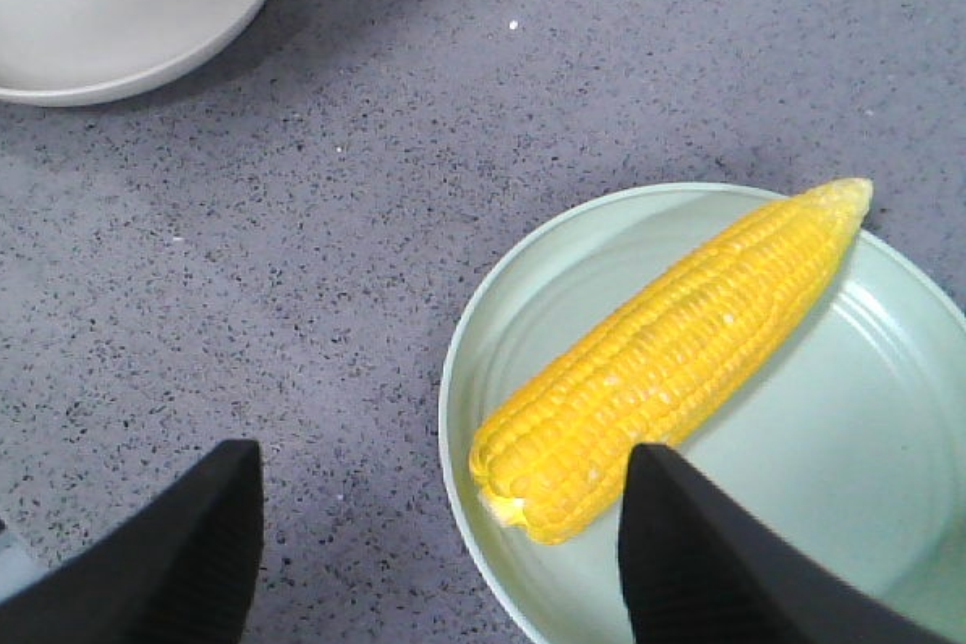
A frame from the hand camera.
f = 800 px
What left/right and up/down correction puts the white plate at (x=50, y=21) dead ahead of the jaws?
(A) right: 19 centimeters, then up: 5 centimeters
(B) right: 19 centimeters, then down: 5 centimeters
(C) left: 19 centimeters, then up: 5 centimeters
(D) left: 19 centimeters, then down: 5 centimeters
C
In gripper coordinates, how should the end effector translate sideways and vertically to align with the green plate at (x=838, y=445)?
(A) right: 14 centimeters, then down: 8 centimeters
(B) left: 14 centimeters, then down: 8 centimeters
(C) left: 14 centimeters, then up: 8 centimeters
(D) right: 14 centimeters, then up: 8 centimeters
A
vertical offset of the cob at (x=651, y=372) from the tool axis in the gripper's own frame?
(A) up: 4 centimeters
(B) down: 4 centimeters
B
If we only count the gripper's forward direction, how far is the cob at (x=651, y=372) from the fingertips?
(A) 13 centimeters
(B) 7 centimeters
A
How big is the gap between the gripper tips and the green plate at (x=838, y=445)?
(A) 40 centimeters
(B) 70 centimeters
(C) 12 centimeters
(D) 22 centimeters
D
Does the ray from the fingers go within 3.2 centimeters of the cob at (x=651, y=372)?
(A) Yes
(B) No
B
